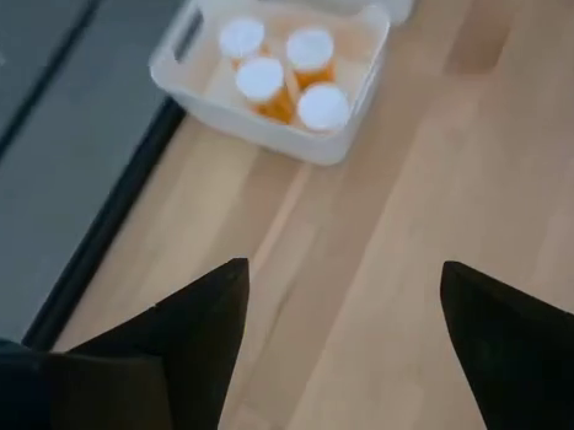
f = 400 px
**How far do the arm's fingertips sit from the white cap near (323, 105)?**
247 mm

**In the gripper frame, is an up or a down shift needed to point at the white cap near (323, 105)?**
up

